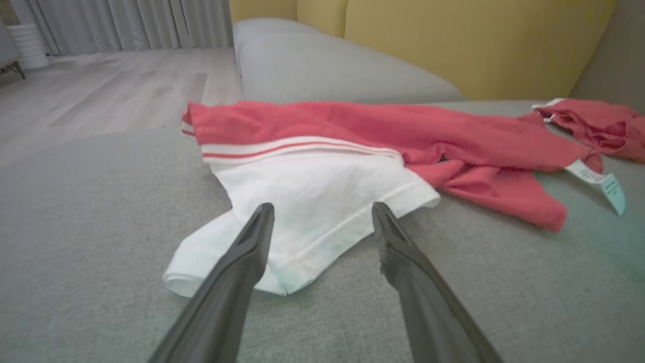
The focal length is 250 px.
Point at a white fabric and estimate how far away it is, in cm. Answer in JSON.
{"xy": [321, 185], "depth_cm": 16.2}
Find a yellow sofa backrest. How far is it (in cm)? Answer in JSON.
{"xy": [509, 48], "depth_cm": 57.6}
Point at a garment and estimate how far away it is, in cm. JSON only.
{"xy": [578, 117], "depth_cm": 31.9}
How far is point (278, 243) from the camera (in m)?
0.151
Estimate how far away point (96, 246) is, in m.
0.163
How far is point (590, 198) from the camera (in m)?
0.217
